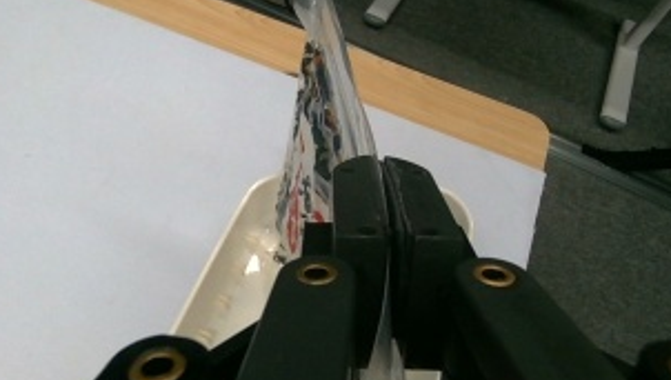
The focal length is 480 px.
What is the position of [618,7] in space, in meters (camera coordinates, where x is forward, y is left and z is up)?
(1.557, -0.924, 0.595)

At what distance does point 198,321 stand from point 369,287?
9.72 inches

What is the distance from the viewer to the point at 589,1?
1.558 m

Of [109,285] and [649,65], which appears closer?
[109,285]

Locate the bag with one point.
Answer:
[316,92]

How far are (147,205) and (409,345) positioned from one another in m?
0.325

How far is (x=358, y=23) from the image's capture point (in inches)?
54.74

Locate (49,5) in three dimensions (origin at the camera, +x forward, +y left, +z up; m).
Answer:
(0.460, 0.276, 0.178)

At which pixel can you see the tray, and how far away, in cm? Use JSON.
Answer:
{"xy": [232, 261], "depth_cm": 32.6}

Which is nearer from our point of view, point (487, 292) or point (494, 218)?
point (487, 292)

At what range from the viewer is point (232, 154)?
0.399 meters

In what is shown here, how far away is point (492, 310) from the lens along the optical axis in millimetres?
64

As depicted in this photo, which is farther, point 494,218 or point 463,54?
point 463,54

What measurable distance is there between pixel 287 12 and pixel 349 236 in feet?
4.621

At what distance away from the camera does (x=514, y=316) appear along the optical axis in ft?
0.205

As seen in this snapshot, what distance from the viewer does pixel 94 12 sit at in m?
0.461

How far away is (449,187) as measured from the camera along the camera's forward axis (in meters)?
0.408

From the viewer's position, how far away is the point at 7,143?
0.381 m

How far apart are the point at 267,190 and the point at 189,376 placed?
0.920 feet
